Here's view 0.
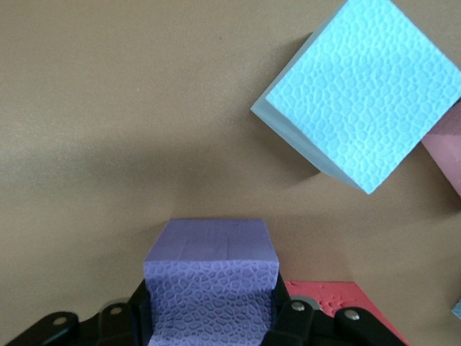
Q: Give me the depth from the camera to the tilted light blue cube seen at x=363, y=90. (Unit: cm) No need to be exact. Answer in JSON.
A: {"answer_cm": 11}
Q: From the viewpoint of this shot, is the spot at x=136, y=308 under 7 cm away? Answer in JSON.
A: {"answer": false}
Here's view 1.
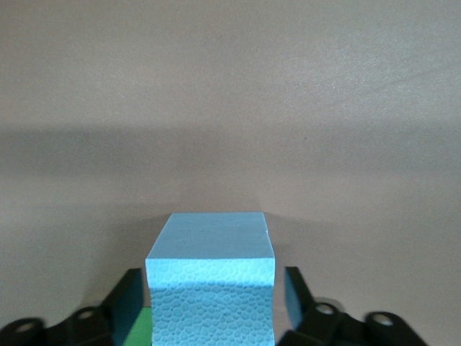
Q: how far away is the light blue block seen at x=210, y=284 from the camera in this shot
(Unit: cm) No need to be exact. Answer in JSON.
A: {"answer_cm": 12}
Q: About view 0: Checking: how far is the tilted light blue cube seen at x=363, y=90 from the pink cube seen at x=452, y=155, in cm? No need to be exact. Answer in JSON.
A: {"answer_cm": 8}
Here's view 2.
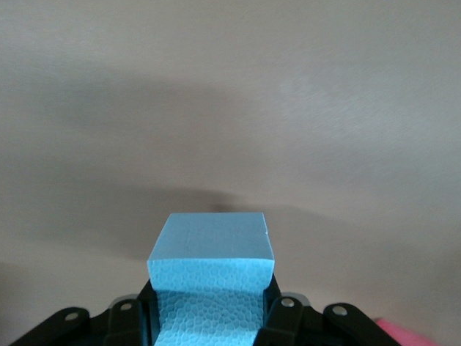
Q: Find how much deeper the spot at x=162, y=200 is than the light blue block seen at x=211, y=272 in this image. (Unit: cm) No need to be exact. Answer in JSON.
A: {"answer_cm": 10}
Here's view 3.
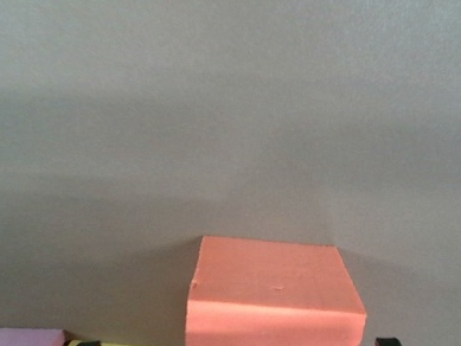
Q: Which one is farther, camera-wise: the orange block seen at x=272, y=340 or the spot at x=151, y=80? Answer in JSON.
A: {"answer": "spot at x=151, y=80"}
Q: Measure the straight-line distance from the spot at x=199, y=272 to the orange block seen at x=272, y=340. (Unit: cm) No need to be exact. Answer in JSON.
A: {"answer_cm": 4}
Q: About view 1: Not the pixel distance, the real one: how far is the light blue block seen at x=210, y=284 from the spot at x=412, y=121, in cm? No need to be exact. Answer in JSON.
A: {"answer_cm": 15}
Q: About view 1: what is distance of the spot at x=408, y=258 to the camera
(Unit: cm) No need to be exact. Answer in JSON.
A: {"answer_cm": 19}
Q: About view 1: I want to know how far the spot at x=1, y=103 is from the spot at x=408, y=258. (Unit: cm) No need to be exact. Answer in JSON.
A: {"answer_cm": 28}
